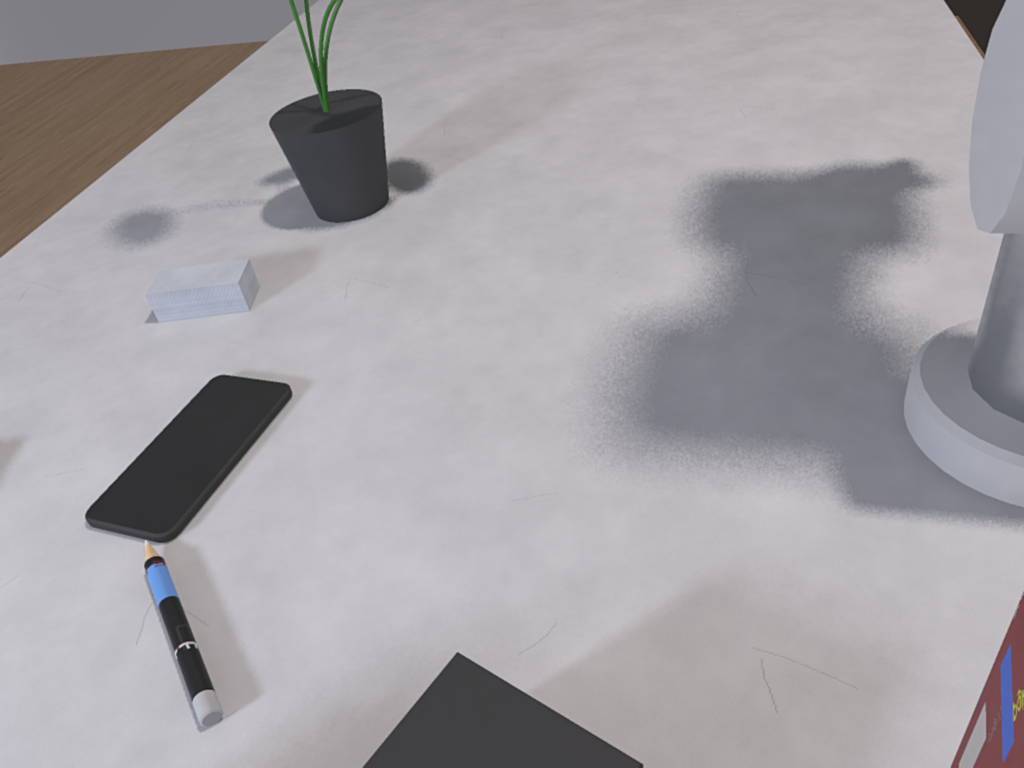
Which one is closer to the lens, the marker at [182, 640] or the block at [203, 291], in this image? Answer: marker
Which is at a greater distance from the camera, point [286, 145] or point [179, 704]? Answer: point [286, 145]
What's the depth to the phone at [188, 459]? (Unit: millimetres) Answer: 548
